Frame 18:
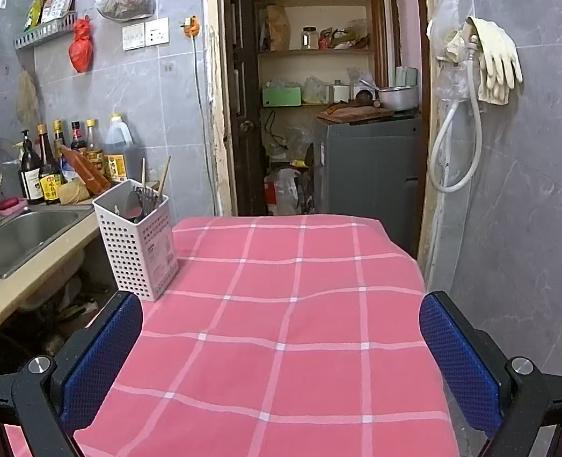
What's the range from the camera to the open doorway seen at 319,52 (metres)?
2.002
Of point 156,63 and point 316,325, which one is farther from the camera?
point 156,63
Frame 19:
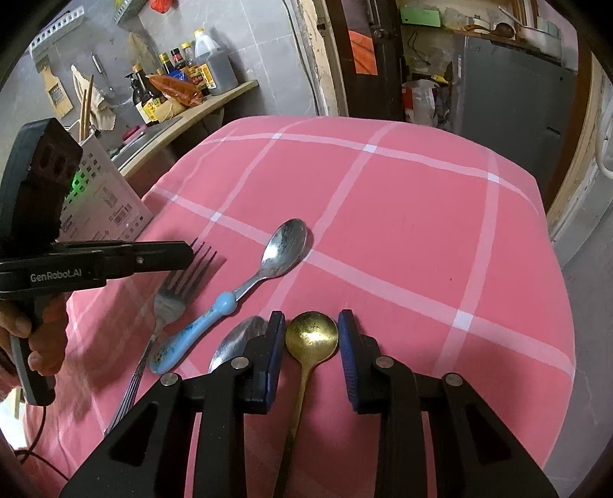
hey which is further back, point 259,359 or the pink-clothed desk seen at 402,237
pink-clothed desk seen at 402,237
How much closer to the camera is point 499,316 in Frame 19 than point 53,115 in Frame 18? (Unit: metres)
0.901
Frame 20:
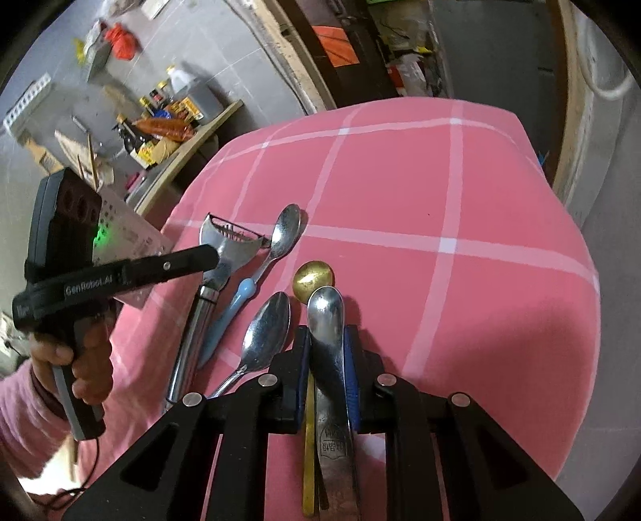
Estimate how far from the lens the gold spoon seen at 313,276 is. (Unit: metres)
0.148
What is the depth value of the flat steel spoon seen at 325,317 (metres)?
0.119
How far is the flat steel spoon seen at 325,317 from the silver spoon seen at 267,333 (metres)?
0.042
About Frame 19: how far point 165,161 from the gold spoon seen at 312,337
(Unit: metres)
0.699
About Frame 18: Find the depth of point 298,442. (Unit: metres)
0.262
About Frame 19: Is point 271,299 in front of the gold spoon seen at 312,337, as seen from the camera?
no
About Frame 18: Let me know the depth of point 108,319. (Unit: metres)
0.087
